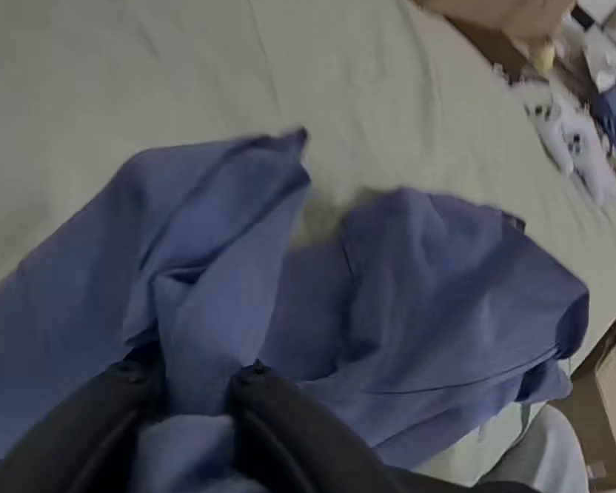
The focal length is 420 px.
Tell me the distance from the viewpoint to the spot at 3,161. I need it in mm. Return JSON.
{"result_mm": 231}
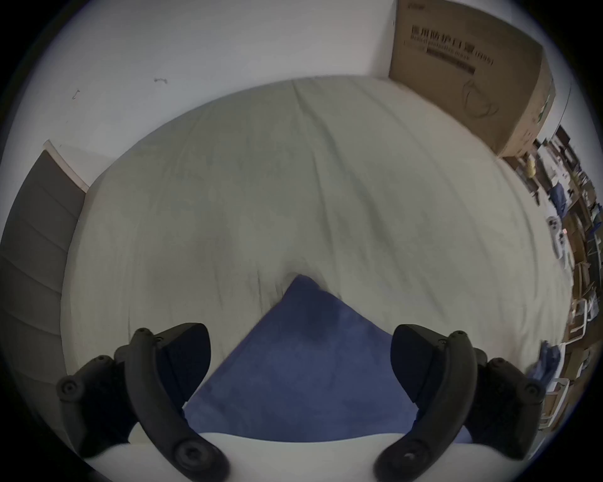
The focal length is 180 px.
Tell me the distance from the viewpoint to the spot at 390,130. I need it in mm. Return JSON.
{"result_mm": 275}
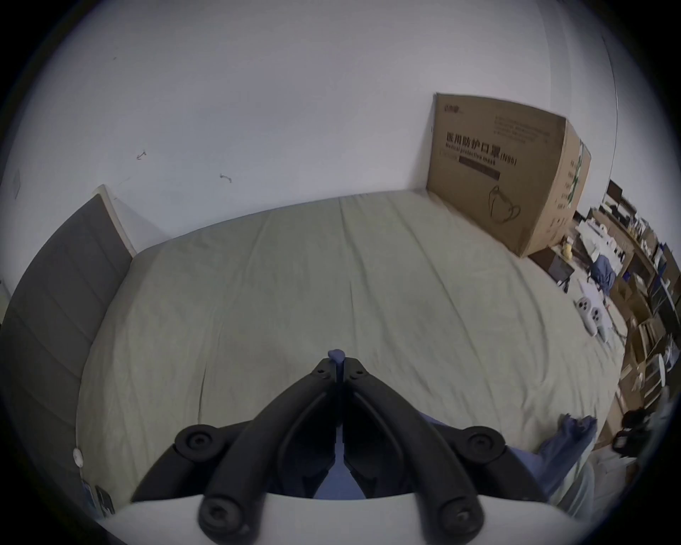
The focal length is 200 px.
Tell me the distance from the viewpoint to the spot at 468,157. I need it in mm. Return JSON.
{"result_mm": 614}
